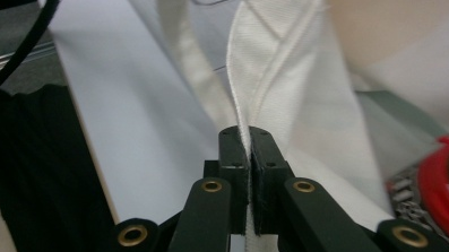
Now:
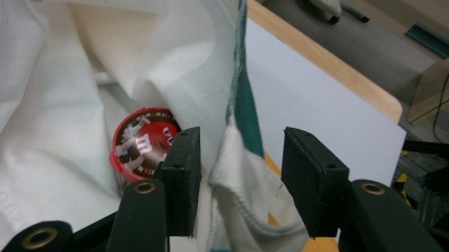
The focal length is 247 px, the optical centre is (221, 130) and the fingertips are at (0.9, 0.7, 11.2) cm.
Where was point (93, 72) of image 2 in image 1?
[347, 71]
